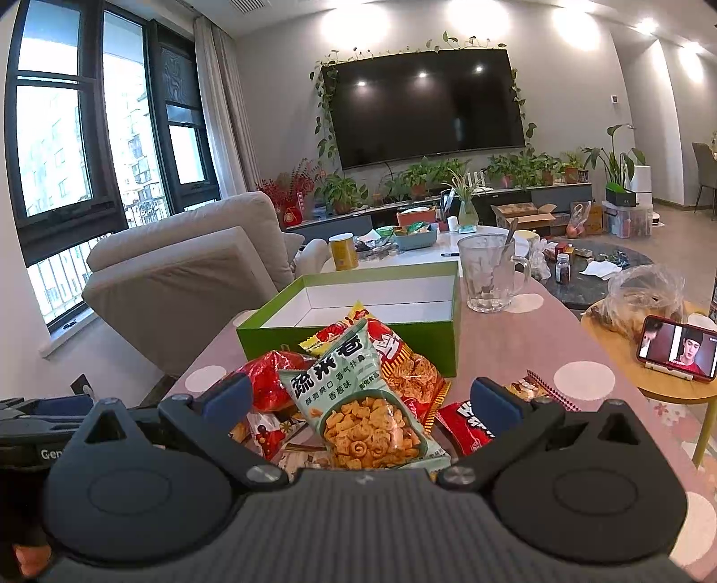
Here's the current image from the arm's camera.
Q: Estimate depth: the wall television located at column 426, row 103. Use a full sentence.
A: From the viewpoint of this photo, the wall television located at column 426, row 103 is 235 cm away.
Q: How far is the point at column 386, row 15 from where the picture was taken? Use a full sentence.
A: The camera sees the point at column 386, row 15 at a depth of 207 cm.
Q: Which is the far one, the point at column 519, row 332 or the point at column 417, row 104? Use a full sentence.
A: Of the point at column 519, row 332 and the point at column 417, row 104, the more distant from the viewpoint is the point at column 417, row 104.
Q: Depth estimate for the point at column 222, row 81, please. Use a full sentence.
A: The point at column 222, row 81 is at a depth of 211 cm.
